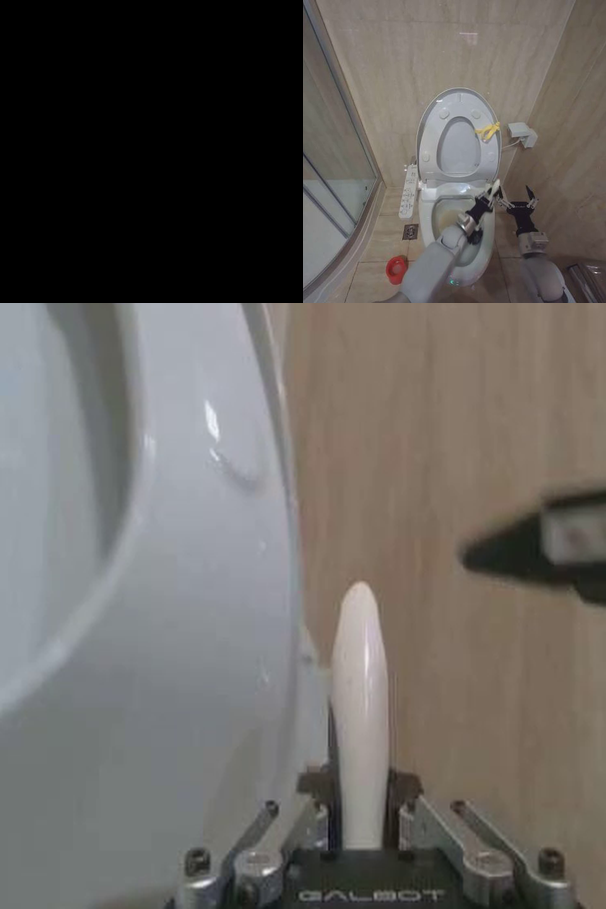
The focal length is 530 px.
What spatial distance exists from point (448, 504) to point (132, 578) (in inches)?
16.35

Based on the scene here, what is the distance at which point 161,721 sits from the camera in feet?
0.654

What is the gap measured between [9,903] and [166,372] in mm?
157

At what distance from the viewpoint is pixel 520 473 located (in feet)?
1.718

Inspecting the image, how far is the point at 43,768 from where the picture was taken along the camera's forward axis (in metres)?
0.173

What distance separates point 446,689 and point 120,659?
0.381m

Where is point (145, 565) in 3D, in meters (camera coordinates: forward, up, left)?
(0.192, 0.011, 0.056)

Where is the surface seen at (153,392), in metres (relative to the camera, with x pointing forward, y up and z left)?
(0.213, 0.063, 0.059)

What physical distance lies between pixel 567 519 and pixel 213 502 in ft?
0.450

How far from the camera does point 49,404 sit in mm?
254

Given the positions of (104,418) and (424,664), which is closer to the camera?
(104,418)

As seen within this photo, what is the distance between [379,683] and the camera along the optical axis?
16.7 centimetres

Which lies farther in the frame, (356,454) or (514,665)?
(356,454)

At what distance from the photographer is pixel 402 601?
55.9 cm

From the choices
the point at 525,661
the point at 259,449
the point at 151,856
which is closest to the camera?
the point at 151,856

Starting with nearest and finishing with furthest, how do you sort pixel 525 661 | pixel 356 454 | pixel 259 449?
pixel 259 449 → pixel 525 661 → pixel 356 454

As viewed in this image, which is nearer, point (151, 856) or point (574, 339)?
point (151, 856)

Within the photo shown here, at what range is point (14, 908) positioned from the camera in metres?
0.175

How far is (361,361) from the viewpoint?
0.665 m

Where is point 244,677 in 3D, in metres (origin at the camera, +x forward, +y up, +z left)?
(0.222, -0.023, 0.024)

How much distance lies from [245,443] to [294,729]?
0.333 ft

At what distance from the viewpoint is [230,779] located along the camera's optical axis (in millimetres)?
223

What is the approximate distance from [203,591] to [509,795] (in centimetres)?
35.3
